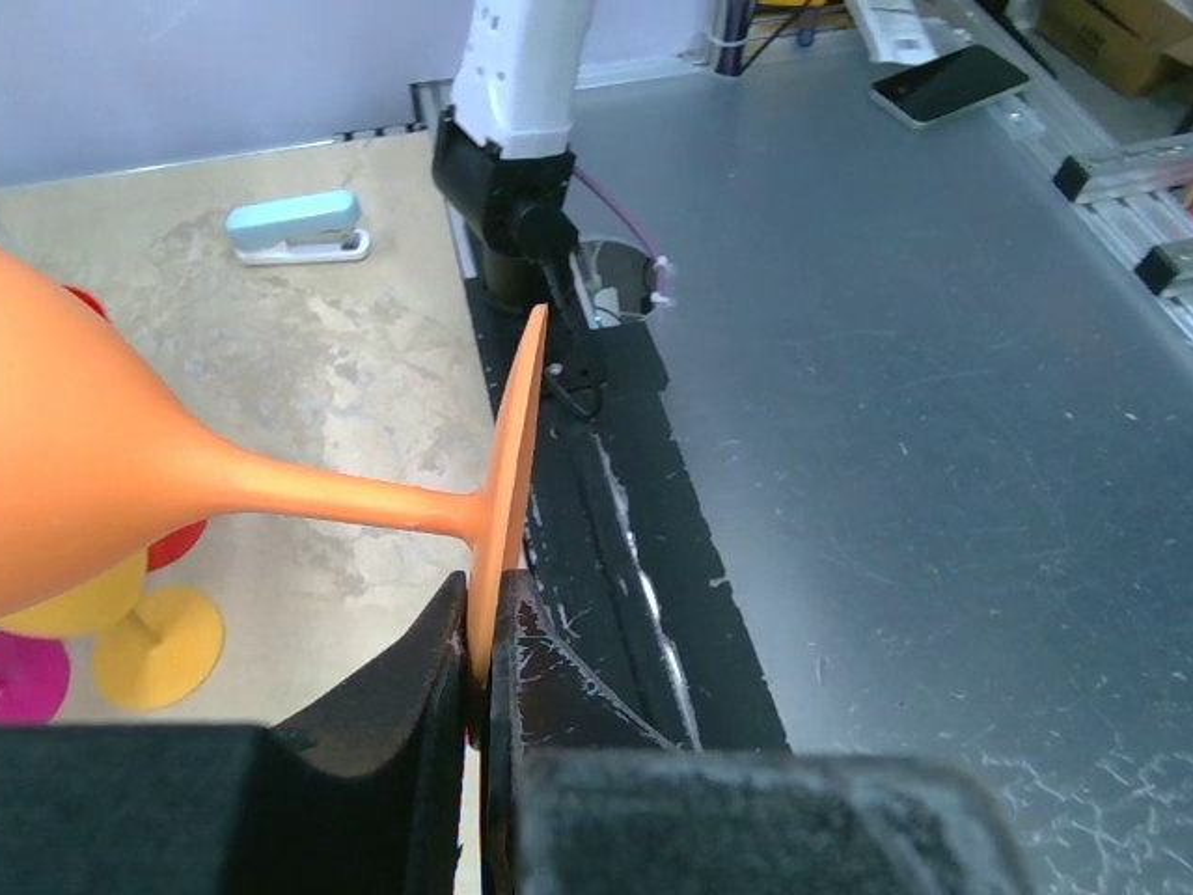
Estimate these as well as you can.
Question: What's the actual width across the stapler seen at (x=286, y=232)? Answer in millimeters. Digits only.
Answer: 50

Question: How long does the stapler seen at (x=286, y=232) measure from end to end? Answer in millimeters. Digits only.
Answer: 97

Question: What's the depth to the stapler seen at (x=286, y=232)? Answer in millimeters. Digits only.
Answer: 618

